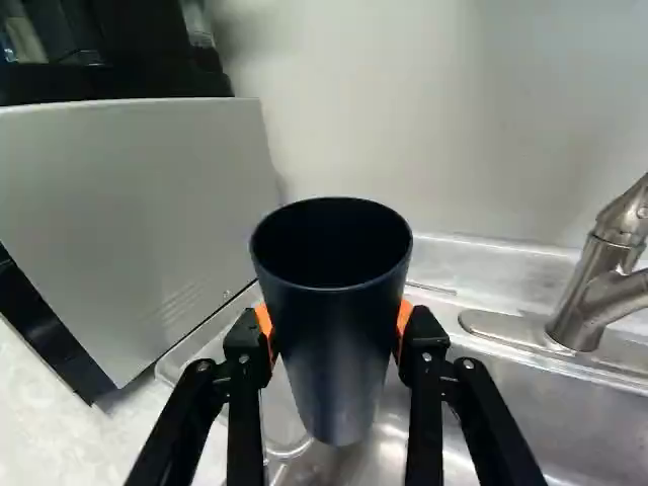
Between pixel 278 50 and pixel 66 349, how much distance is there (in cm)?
51.3

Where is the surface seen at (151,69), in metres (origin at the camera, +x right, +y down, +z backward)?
(-0.217, -0.218, -0.283)

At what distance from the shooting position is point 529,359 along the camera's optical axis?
12.12 inches

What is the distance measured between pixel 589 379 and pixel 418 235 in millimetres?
286

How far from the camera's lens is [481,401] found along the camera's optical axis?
10.0 cm

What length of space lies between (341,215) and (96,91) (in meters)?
0.30

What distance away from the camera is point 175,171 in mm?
297

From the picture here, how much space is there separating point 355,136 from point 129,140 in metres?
0.32

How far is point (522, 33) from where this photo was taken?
27.9 cm

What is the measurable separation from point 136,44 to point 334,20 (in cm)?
27.0

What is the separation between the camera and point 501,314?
0.37 metres

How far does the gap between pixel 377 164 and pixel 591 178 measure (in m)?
0.30

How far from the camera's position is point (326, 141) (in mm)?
454

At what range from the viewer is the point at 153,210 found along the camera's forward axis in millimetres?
282

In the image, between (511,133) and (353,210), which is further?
(511,133)

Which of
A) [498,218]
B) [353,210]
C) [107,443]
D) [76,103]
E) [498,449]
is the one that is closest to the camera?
[498,449]

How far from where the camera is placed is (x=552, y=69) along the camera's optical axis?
282 mm

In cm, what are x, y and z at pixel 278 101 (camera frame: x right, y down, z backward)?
(-10.3, -28.5, -45.8)

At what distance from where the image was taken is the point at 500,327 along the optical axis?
34.6cm

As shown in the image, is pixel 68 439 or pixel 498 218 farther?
pixel 498 218

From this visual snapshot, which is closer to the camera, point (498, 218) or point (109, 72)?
point (109, 72)

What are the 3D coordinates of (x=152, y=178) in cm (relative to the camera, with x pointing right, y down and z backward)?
(-20.8, -8.4, -27.6)

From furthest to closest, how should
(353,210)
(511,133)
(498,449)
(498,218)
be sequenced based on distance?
1. (498,218)
2. (511,133)
3. (353,210)
4. (498,449)
